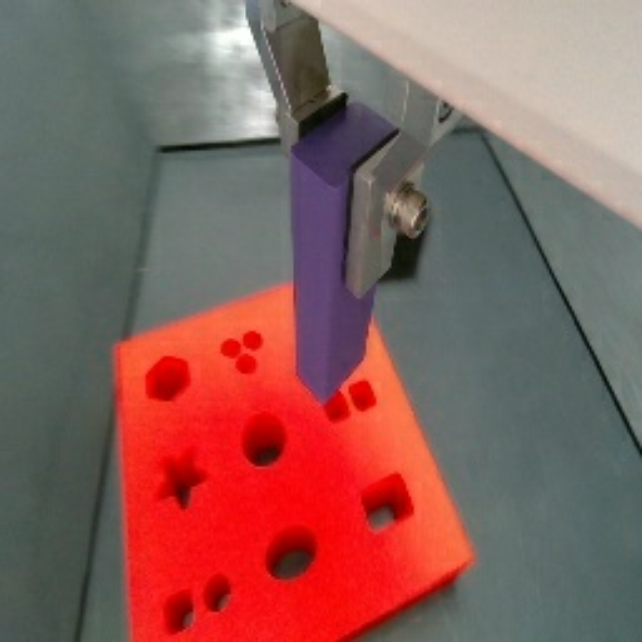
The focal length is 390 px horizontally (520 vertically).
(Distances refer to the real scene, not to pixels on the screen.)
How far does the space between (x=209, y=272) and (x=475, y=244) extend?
1.084ft

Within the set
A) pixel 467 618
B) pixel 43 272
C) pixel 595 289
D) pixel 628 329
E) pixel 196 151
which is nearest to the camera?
pixel 467 618

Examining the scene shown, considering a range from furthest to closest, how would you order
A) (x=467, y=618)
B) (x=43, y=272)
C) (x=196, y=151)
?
1. (x=196, y=151)
2. (x=43, y=272)
3. (x=467, y=618)

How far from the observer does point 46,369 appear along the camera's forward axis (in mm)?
332

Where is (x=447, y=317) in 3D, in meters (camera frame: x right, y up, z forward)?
(0.150, 0.006, 0.440)

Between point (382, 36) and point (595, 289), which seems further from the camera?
point (595, 289)

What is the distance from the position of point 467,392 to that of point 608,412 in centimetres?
13.9

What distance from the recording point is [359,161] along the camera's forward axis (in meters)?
0.125

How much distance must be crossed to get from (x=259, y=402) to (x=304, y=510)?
0.254ft

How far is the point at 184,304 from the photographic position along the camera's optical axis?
439 mm

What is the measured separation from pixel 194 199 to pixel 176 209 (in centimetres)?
2.6

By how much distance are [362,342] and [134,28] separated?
537mm

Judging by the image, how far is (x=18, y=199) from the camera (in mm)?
365

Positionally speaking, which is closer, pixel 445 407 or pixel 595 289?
pixel 445 407

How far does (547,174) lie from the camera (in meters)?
0.508

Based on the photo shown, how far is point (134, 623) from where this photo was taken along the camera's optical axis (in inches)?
9.83

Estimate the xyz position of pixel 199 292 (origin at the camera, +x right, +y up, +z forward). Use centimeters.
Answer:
(-13.0, 2.7, 44.8)

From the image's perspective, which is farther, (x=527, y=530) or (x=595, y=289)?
(x=595, y=289)

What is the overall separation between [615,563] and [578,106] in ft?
1.234

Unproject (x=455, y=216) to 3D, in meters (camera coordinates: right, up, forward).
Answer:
(0.188, 0.107, 0.521)

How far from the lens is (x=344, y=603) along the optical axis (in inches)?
10.21

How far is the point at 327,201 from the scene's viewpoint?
0.125 meters

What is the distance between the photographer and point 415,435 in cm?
31.7
